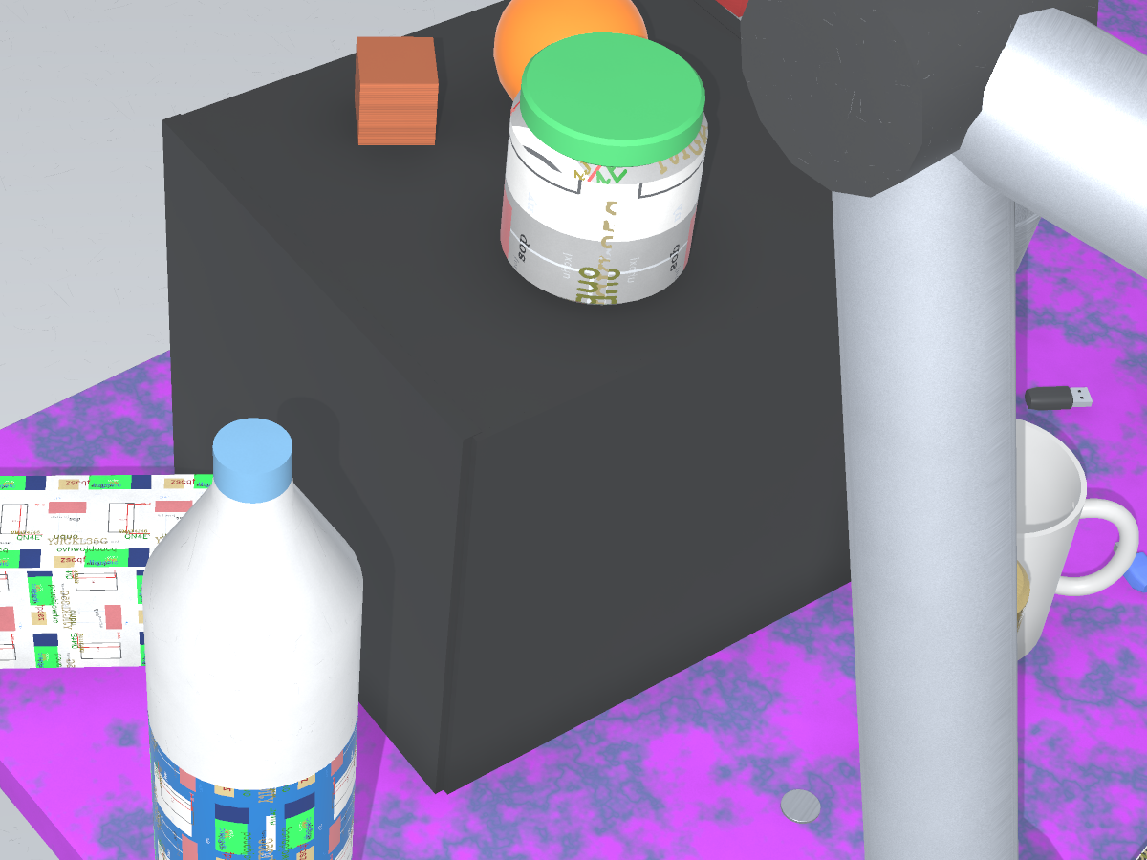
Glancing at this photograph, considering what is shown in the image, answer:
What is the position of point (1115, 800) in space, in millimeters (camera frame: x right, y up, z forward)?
(272, -185, 1274)

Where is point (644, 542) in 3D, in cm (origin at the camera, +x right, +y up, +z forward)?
(3.4, -5.3, 120.5)

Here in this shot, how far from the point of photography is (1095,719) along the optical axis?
4.299 ft

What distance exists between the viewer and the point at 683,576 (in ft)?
4.098

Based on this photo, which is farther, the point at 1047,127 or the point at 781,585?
the point at 781,585

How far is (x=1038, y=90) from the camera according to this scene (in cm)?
72.9

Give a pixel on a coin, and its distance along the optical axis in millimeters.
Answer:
(800, 806), 1251 millimeters

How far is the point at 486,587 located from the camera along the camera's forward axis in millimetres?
1145

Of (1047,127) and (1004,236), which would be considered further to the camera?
(1004,236)

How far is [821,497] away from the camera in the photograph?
128.5cm

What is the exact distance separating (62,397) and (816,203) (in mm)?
1607

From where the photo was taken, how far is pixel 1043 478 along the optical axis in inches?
52.21

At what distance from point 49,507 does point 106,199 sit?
169.8 cm

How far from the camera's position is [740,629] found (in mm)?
1320

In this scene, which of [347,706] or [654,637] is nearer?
[347,706]

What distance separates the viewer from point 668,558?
1229mm

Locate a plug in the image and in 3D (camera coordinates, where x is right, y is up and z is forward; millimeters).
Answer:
[1057, 397], at (279, 18, 1466)

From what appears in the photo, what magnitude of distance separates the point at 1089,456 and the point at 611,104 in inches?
18.94

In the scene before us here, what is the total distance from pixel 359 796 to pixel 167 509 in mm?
170
